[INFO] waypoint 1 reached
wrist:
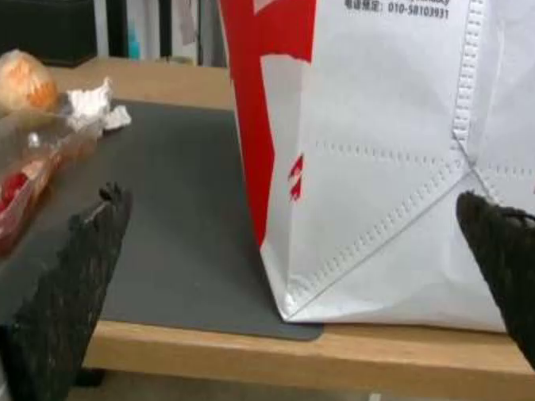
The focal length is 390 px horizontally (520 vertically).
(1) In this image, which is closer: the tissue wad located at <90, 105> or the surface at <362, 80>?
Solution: The surface at <362, 80>.
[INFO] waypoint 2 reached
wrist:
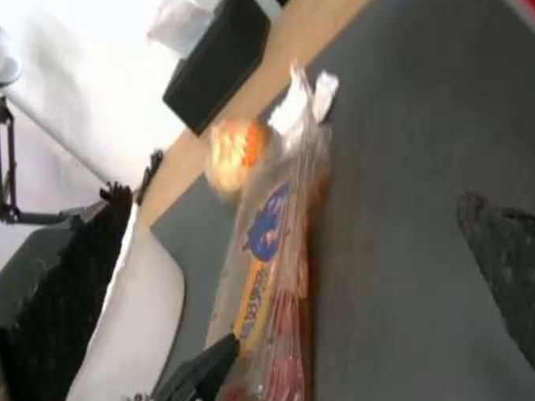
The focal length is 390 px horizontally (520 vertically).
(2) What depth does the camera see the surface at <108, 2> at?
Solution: 82.1 centimetres.
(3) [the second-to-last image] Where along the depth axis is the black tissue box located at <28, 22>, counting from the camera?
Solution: 70.2 centimetres.
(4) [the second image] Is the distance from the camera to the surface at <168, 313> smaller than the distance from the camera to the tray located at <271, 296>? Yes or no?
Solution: No.
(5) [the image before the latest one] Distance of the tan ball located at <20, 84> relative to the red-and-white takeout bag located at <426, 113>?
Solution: 46.6 centimetres.
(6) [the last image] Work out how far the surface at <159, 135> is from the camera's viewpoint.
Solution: 100.1 centimetres.
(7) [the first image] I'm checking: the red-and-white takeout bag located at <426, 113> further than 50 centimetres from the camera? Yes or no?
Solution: No.
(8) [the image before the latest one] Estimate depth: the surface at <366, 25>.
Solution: 21.6 centimetres.
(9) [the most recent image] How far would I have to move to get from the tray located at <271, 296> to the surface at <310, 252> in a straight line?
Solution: 5.5 centimetres.
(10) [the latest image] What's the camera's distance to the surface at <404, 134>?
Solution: 31.5 centimetres.
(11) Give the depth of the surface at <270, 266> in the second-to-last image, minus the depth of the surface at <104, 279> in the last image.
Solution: 16.9 centimetres.
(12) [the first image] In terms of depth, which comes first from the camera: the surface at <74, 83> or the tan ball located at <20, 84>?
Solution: The tan ball located at <20, 84>.
